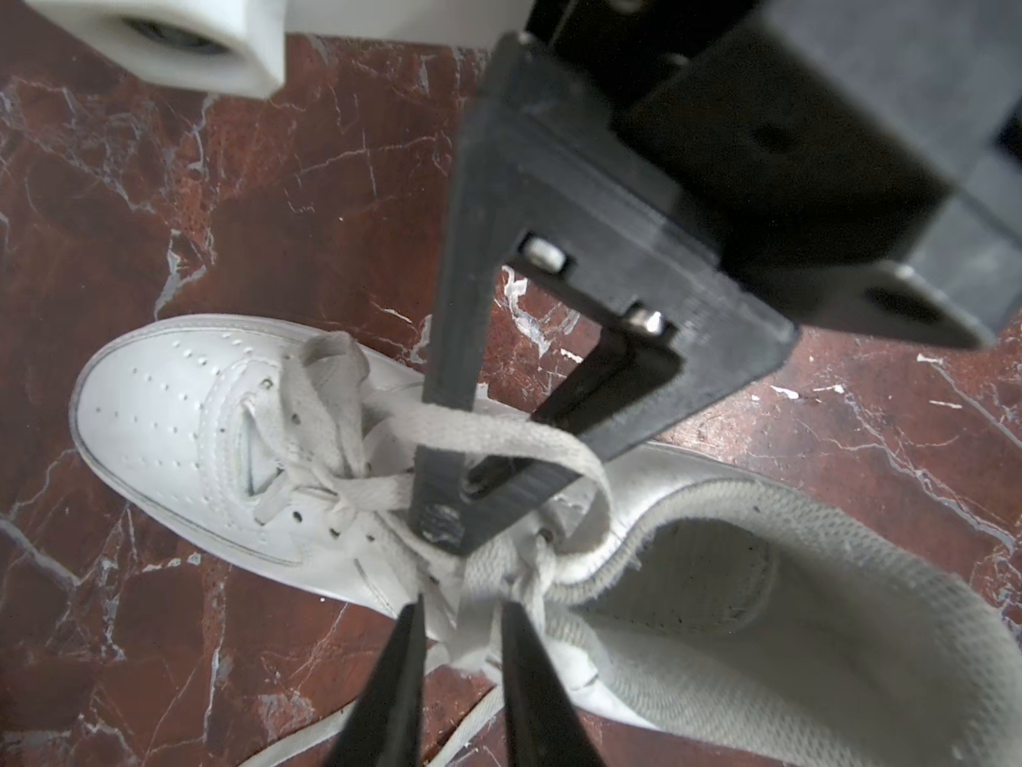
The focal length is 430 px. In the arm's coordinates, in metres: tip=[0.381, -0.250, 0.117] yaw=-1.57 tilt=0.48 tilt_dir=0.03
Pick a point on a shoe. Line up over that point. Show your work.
Shoe: at (234, 408)
Spot straight below the gripper: (460, 616)
Gap right in the picture ≈ -0.068 m
Gap up in the picture ≈ 0.044 m
Picture right, in the arm's axes = (cos(yaw), sin(yaw)) = (cos(-1.57), sin(-1.57)) = (0.001, -1.000)
Picture up, in the arm's axes = (-sin(yaw), cos(yaw)) = (1.000, 0.001)
Move = gap right · picture right + gap up · picture up = -0.068 · (0.001, -1.000) + 0.044 · (1.000, 0.001) = (0.044, 0.068) m
Goal = tip + move = (0.381, -0.250) + (0.044, 0.068) = (0.425, -0.182) m
Length of the move = √(0.044² + 0.068²) = 0.081 m
Already lined up (within 0.02 m)? 0.081 ≥ 0.02, so no
